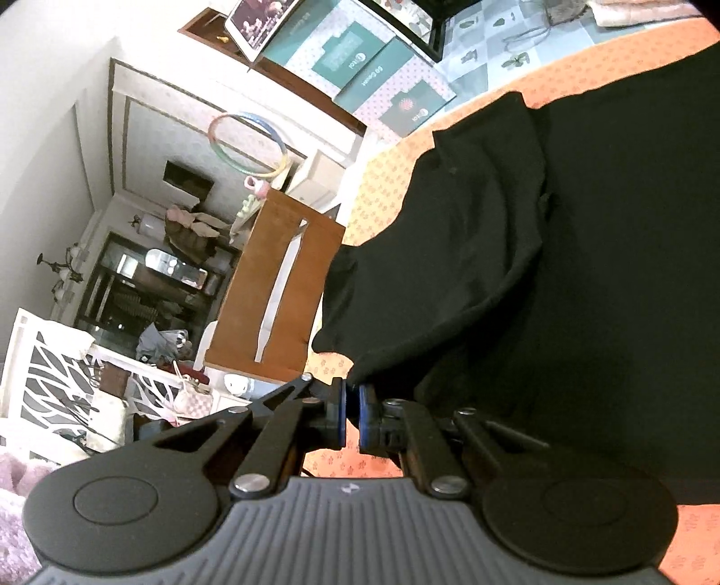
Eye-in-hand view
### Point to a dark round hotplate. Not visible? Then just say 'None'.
None

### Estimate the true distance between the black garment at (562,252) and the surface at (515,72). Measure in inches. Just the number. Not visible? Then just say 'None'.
13.7

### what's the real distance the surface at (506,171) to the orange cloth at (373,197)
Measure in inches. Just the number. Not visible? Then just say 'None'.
11.4

